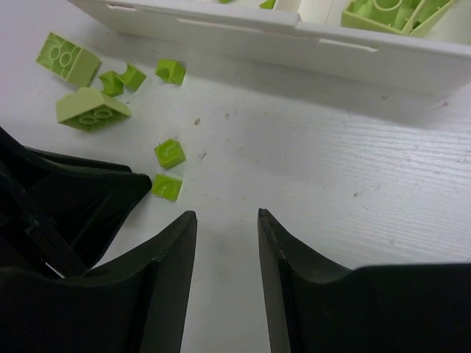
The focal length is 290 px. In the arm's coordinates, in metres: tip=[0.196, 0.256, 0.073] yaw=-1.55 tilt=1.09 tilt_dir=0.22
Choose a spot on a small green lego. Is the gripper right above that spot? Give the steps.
Small green lego: pixel (66, 59)
Where the gripper would land: (256, 219)
Error right in the picture ≈ -0.162 m
Error up in the picture ≈ 0.141 m
Picture right, in the arm's axes = (cos(yaw), sin(yaw)) = (cos(-1.55), sin(-1.55)) = (0.021, -1.000)
Picture up, in the arm's axes = (-sin(yaw), cos(yaw)) = (1.000, 0.021)
Move = error right × picture right + error up × picture up = -0.162 × (0.021, -1.000) + 0.141 × (1.000, 0.021) = (0.138, 0.165) m
Goal = tip + move = (0.196, 0.256) + (0.138, 0.165) = (0.334, 0.421) m
Length of the move = √(0.138² + 0.165²) = 0.215 m
Lined up (within 0.02 m)? 0.215 ≥ 0.02, so no
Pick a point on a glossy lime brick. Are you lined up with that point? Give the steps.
Glossy lime brick: pixel (165, 187)
Where the gripper would land: (256, 219)
Error right in the picture ≈ -0.067 m
Error up in the picture ≈ 0.024 m
Picture right, in the arm's axes = (cos(yaw), sin(yaw)) = (cos(-1.55), sin(-1.55)) = (0.021, -1.000)
Picture up, in the arm's axes = (-sin(yaw), cos(yaw)) = (1.000, 0.021)
Move = error right × picture right + error up × picture up = -0.067 × (0.021, -1.000) + 0.024 × (1.000, 0.021) = (0.023, 0.068) m
Goal = tip + move = (0.196, 0.256) + (0.023, 0.068) = (0.219, 0.324) m
Length of the move = √(0.023² + 0.068²) = 0.072 m
Lined up (within 0.02 m)? 0.072 ≥ 0.02, so no
